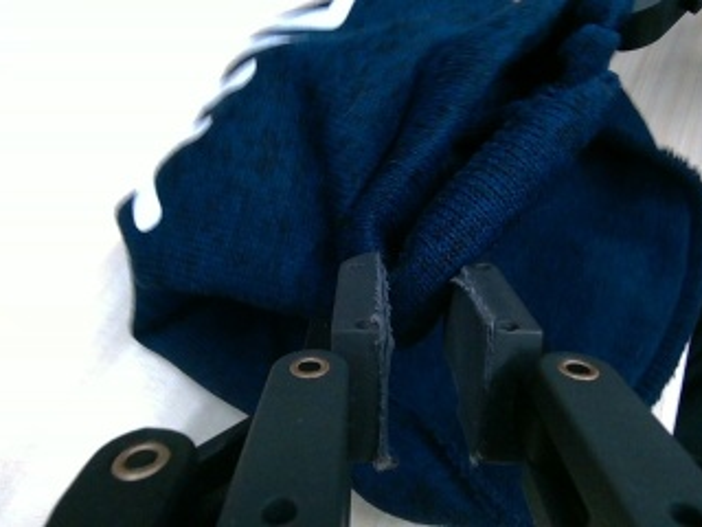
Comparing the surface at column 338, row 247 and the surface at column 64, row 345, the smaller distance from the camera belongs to the surface at column 338, row 247.
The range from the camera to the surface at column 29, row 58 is 8.8 inches.
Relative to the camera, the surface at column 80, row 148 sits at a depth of 8.0 inches.
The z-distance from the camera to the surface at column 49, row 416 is 6.3 inches.
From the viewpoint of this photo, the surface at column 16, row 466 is 6.1 inches away.
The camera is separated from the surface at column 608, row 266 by 6.2 inches.
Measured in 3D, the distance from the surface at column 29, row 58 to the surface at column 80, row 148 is 2.4 inches.
